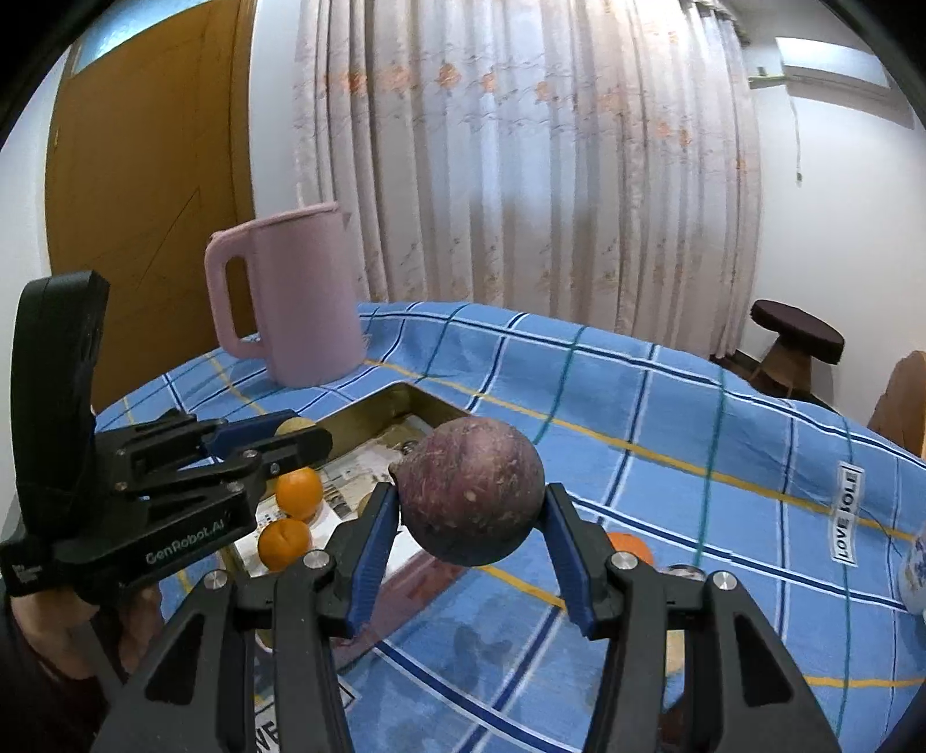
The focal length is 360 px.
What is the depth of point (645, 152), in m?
1.034
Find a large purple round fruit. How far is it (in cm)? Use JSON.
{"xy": [470, 499], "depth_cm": 9.6}
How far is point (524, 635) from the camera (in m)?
0.160
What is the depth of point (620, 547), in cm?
16.8
